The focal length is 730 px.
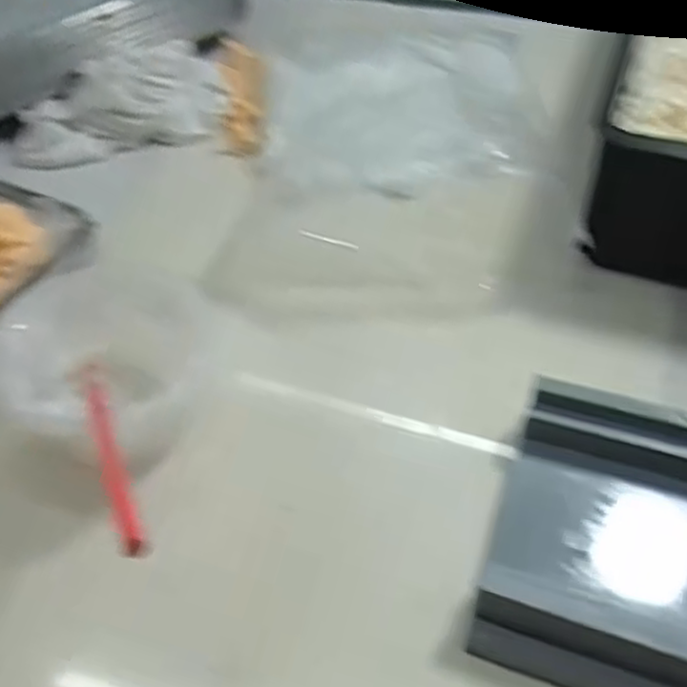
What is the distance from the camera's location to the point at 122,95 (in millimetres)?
596

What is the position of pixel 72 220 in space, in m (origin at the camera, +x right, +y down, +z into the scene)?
(-0.185, -0.084, 0.496)

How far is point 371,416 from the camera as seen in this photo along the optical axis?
1.378 ft

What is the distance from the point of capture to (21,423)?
385 millimetres

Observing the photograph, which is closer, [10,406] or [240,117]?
[10,406]

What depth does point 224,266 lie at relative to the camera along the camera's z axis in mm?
474

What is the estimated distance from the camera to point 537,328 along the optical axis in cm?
46.6

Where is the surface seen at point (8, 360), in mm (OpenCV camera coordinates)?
(-177, 9, 385)

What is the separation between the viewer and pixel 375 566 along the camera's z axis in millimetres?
355

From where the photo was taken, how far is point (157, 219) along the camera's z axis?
49.4 cm

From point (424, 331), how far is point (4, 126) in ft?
1.30

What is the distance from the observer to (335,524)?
371 mm

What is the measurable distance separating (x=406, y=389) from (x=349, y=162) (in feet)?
0.58

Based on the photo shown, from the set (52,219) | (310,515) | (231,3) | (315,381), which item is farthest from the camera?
(231,3)

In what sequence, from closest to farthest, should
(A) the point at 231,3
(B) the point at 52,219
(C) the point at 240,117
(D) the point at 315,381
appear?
(D) the point at 315,381, (B) the point at 52,219, (C) the point at 240,117, (A) the point at 231,3

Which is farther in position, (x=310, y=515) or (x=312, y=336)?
(x=312, y=336)

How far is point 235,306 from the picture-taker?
0.45m

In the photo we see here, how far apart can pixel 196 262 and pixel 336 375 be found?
0.12 metres

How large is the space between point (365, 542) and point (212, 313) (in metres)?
0.17

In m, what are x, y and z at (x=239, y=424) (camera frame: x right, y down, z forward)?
(-0.057, 0.045, 0.404)

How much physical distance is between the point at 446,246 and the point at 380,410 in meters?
0.14

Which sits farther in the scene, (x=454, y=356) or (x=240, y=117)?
(x=240, y=117)

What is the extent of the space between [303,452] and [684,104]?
1.260ft
